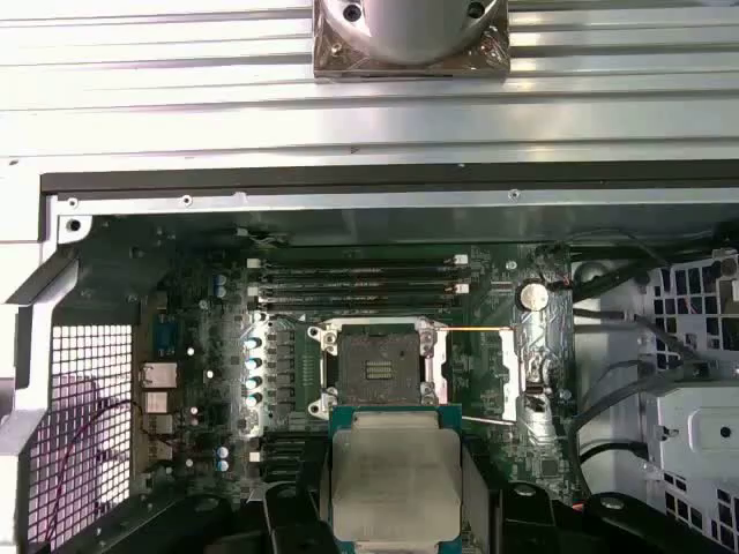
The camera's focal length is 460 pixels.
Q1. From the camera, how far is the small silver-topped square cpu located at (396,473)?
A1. About 153 mm.

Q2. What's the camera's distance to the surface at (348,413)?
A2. About 158 mm.

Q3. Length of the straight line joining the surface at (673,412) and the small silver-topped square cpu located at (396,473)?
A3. About 184 mm.

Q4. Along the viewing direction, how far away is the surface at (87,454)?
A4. About 254 mm.

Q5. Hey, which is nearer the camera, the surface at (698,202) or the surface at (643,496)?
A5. The surface at (698,202).

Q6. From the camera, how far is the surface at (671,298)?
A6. About 317 mm.

